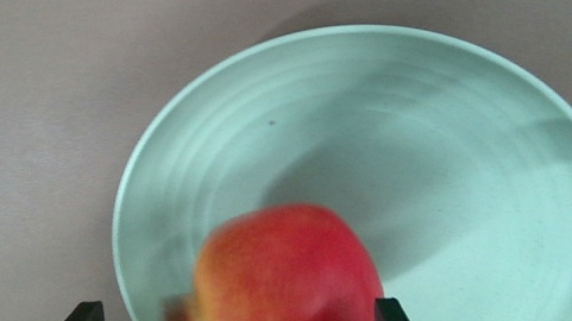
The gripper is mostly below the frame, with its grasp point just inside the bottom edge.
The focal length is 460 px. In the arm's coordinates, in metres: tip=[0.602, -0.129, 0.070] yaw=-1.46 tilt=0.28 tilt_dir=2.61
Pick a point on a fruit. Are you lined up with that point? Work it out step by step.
Fruit: pixel (276, 312)
Going straight down, the gripper lands at: (243, 300)
Gap right in the image ≈ 0.013 m
Gap up in the image ≈ -0.002 m
Image right, in the arm's axes = (cos(yaw), sin(yaw)) = (cos(-1.46), sin(-1.46)) = (0.111, -0.994)
Image up, in the arm's axes = (-sin(yaw), cos(yaw)) = (0.994, 0.111)
Move = gap right × image right + gap up × image up = 0.013 × (0.111, -0.994) + (-0.002) × (0.994, 0.111) = (-0.001, -0.013) m
Target = tip + move = (0.602, -0.129) + (-0.001, -0.013) = (0.601, -0.142) m
Distance to move = √((-0.001)² + (-0.013)²) = 0.013 m
Lined up (within 0.02 m)? 0.013 < 0.02, so yes
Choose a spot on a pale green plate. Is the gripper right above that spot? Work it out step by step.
Pale green plate: pixel (479, 193)
Going straight down, the gripper lands at: (243, 300)
Gap right in the image ≈ 0.098 m
Gap up in the image ≈ 0.016 m
Image right, in the arm's axes = (cos(yaw), sin(yaw)) = (cos(-1.46), sin(-1.46)) = (0.111, -0.994)
Image up, in the arm's axes = (-sin(yaw), cos(yaw)) = (0.994, 0.111)
Move = gap right × image right + gap up × image up = 0.098 × (0.111, -0.994) + 0.016 × (0.994, 0.111) = (0.027, -0.096) m
Target = tip + move = (0.602, -0.129) + (0.027, -0.096) = (0.629, -0.225) m
Distance to move = √(0.027² + (-0.096)²) = 0.100 m
Lined up (within 0.02 m)? 0.100 ≥ 0.02, so no
